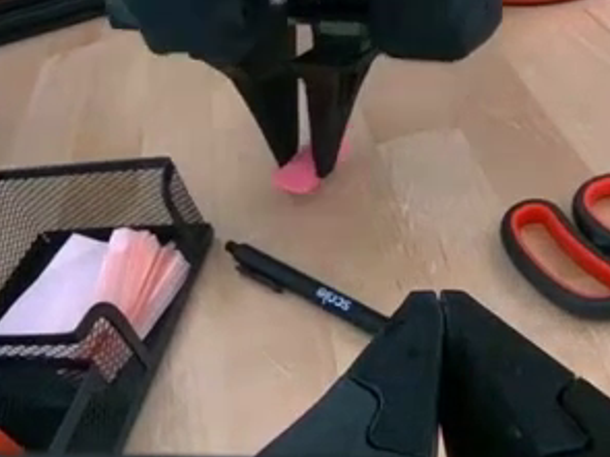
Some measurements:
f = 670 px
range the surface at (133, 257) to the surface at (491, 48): 10.0 in
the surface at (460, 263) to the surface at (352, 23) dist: 4.5 in
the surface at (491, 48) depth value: 16.3 in
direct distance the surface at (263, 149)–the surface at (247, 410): 6.8 in
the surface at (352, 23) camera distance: 11.2 in
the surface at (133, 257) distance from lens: 12.5 in
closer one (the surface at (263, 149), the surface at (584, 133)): The surface at (584, 133)
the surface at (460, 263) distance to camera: 11.5 in
